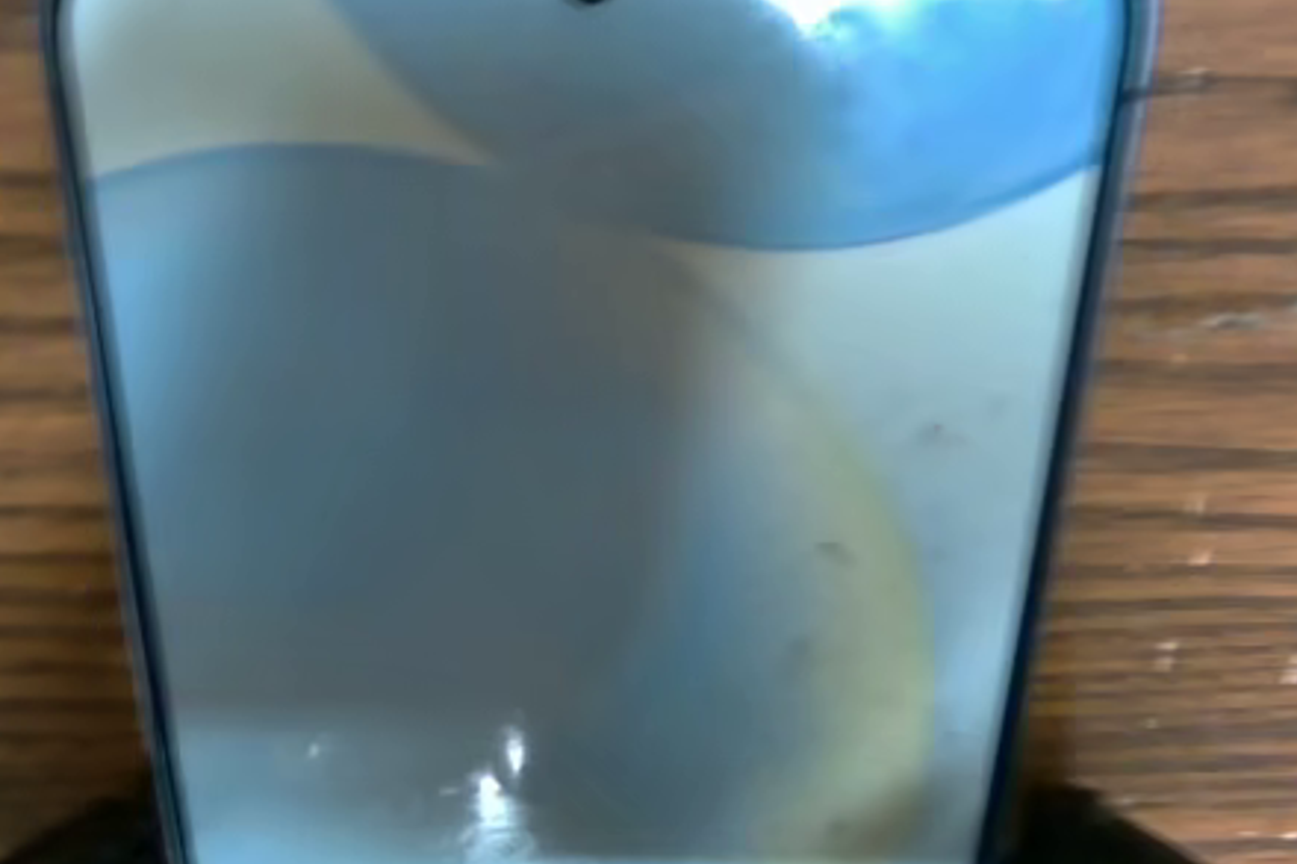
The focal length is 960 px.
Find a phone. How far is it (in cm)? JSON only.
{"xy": [593, 269], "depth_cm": 7.1}
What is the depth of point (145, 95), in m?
0.07
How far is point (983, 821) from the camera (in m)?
0.09
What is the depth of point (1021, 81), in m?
0.07
